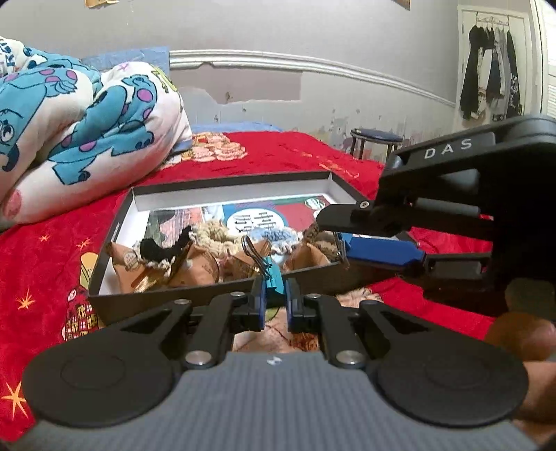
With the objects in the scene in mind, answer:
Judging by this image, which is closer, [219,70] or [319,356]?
[319,356]

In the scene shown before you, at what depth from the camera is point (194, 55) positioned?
101.9 centimetres

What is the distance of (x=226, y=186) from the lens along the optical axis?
0.38 meters

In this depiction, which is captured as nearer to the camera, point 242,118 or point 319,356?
point 319,356

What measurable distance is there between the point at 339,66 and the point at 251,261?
5.271 feet

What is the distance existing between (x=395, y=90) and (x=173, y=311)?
214.1 centimetres

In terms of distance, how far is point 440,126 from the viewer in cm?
216.5

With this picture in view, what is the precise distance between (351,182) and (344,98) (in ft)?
4.38

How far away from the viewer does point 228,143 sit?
0.71 meters

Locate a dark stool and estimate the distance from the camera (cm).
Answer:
(375, 139), 124.1 cm

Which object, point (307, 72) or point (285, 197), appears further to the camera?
point (307, 72)

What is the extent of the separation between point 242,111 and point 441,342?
137.1 cm

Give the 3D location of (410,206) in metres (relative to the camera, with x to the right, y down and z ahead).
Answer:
(0.061, -0.006, 0.105)

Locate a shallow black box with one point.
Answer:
(194,298)

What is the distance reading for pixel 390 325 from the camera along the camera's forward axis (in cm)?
7.1

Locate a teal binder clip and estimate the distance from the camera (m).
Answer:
[272,276], 0.143 m

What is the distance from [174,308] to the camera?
8.8 centimetres

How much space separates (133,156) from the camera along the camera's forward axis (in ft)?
1.35

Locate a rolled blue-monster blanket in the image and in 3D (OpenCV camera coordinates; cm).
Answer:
(80,125), at (-35.6, -17.4, 35.1)

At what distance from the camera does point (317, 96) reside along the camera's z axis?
1.42m

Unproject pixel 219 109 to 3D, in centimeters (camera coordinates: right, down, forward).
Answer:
(-27.9, -56.4, 120.5)
